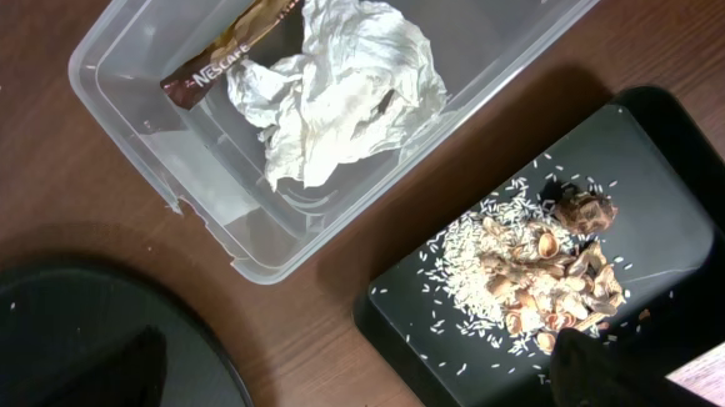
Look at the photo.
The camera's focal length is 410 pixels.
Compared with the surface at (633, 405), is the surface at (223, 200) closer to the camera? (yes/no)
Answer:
No.
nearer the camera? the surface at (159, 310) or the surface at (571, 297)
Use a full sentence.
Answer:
Of the surface at (159, 310) and the surface at (571, 297), the camera is closer to the surface at (571, 297).
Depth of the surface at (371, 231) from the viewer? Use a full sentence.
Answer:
The distance from the camera to the surface at (371, 231) is 0.343 meters.
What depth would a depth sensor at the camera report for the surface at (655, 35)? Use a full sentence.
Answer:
From the look of it, the surface at (655, 35) is 0.295 meters from the camera.
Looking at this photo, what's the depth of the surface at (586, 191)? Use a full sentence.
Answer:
Seen from the camera, the surface at (586, 191) lies at a depth of 0.313 meters.
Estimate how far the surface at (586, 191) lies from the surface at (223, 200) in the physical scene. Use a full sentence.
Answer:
The straight-line distance between the surface at (223, 200) and the surface at (586, 191) is 0.271 meters.
